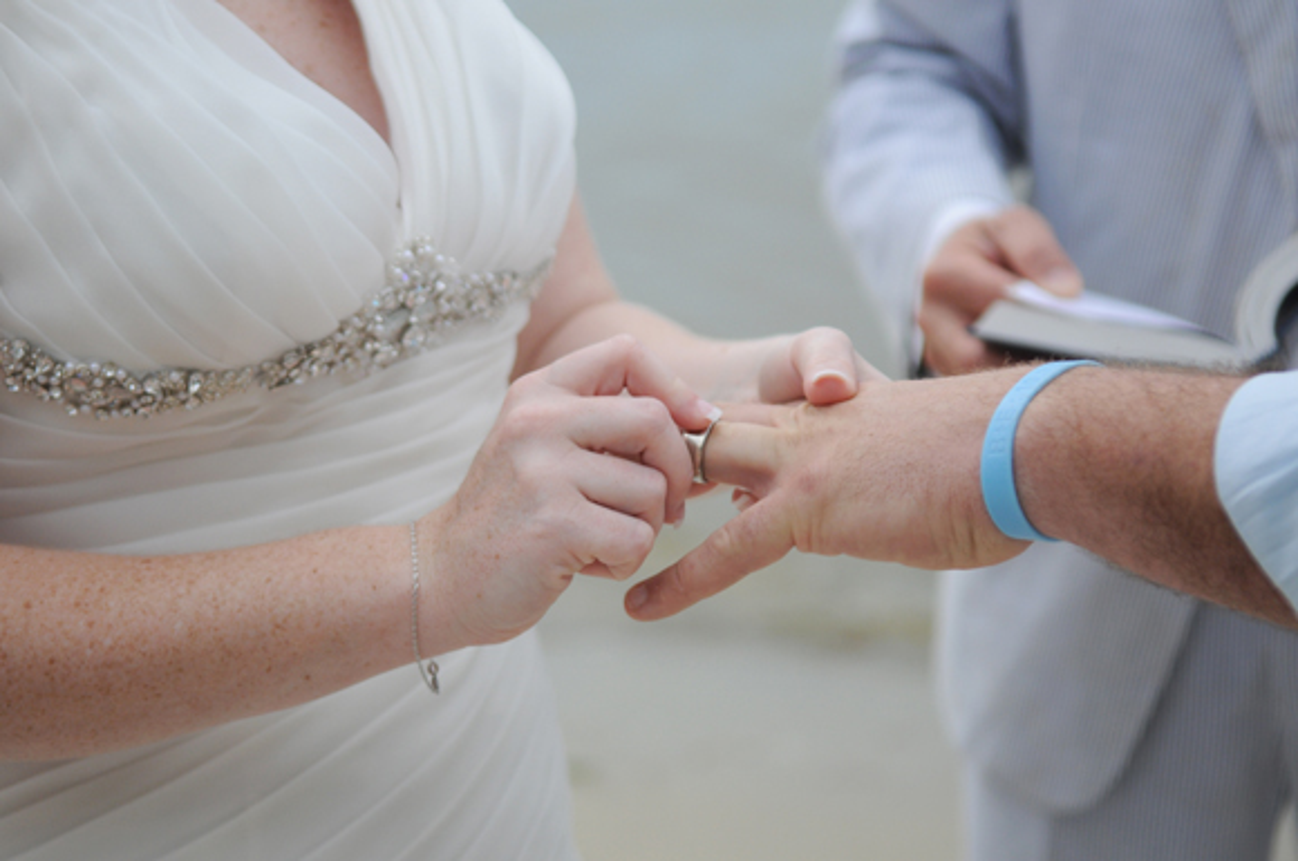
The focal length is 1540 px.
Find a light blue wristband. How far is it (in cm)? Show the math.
Pixel: (1005, 452)
Edges: (1001, 531), (1032, 370)
Span in the image = sqrt((1032 - 1001)^2 + (531 - 370)^2) = 164 px
True span ≈ 6.1 cm
Distance from the camera = focal length * true span / span in the image = 1540 * 6.1 / 164 = 57.3 cm
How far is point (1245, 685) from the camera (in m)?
0.785
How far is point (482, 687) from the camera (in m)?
0.654
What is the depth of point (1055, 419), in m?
0.565
